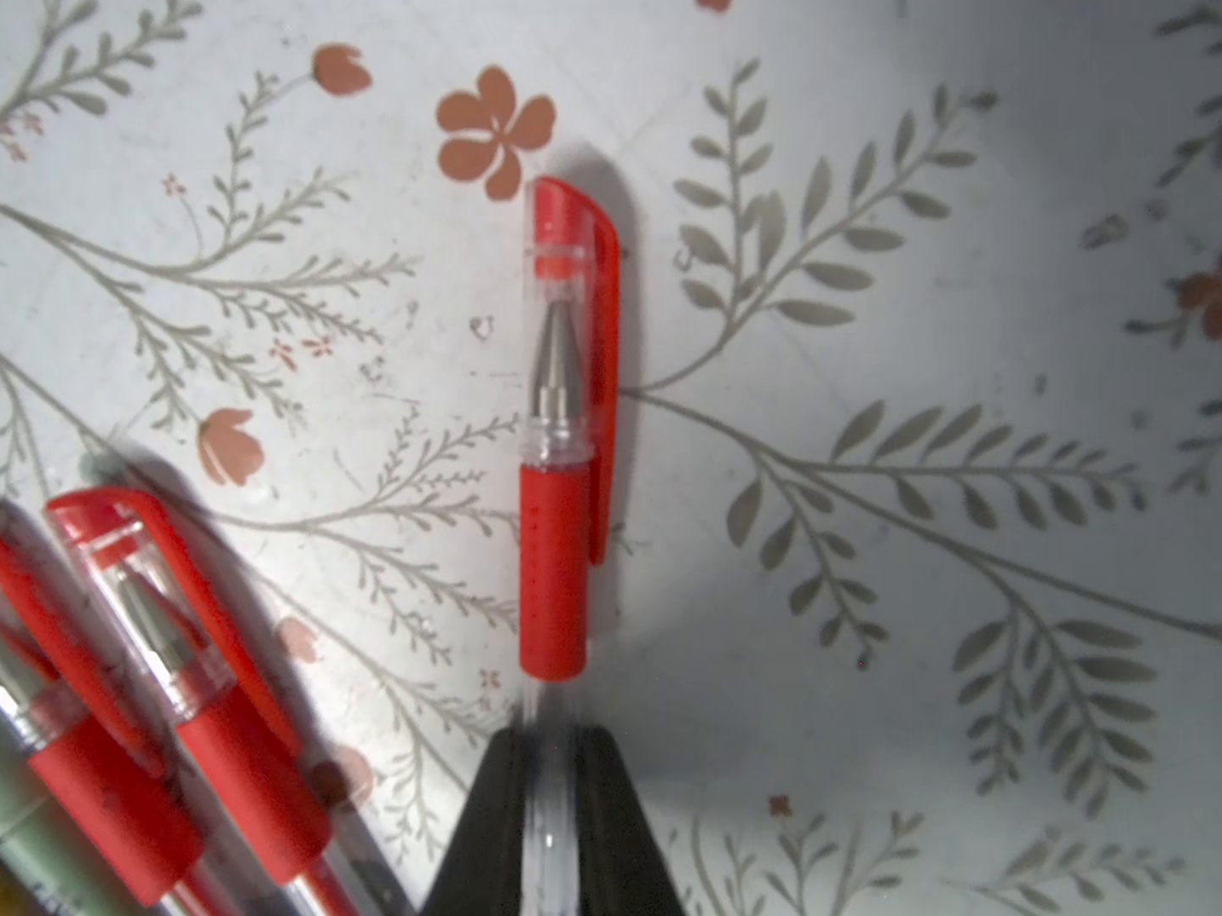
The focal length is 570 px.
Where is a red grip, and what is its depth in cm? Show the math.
Position in the image: (121, 807)
Edge pixels: (64, 735), (179, 879)
Apparent size = √((179 - 64)² + (879 - 735)²) = 184 px
Actual size ≈ 2.9 cm
Depth = focal length × actual size / apparent size = 570 × 2.9 / 184 = 9.0 cm
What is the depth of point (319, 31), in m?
0.081
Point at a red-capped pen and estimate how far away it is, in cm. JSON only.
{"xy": [189, 658], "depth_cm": 8.8}
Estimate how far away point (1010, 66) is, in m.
0.078
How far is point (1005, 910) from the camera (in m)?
0.096
